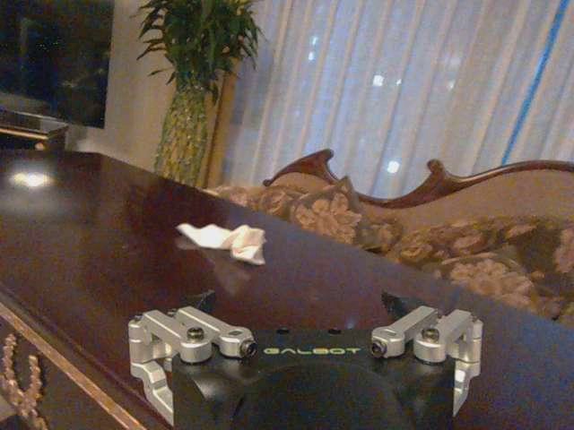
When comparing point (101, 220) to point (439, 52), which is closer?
point (101, 220)

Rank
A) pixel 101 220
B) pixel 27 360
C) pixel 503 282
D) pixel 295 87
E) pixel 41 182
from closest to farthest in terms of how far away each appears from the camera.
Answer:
pixel 27 360
pixel 101 220
pixel 41 182
pixel 503 282
pixel 295 87

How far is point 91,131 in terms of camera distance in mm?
2591

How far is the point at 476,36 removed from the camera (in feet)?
6.790

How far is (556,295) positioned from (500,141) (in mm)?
1163

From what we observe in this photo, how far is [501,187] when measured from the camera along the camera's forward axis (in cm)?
154.1

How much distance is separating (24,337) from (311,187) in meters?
1.719

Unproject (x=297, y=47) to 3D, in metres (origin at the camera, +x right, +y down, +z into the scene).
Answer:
(0.108, -1.274, 2.630)

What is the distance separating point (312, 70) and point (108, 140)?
1665 millimetres

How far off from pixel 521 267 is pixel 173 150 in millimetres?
2034

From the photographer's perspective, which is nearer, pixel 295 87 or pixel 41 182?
pixel 41 182

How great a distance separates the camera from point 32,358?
1.013 feet

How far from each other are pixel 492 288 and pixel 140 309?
1264mm

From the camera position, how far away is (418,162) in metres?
2.337

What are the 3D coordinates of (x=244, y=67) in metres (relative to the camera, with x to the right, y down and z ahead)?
(-0.313, -1.217, 2.847)

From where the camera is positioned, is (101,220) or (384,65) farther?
(384,65)

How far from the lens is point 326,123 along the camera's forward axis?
2.605 m

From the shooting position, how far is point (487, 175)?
1598 millimetres

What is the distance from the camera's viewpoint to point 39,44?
2.114 m

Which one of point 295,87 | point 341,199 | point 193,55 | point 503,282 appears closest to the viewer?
point 503,282

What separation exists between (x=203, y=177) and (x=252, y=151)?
476mm

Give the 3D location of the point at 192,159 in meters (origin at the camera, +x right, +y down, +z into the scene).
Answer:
(-0.623, -0.393, 2.416)

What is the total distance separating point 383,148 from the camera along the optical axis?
2438 mm
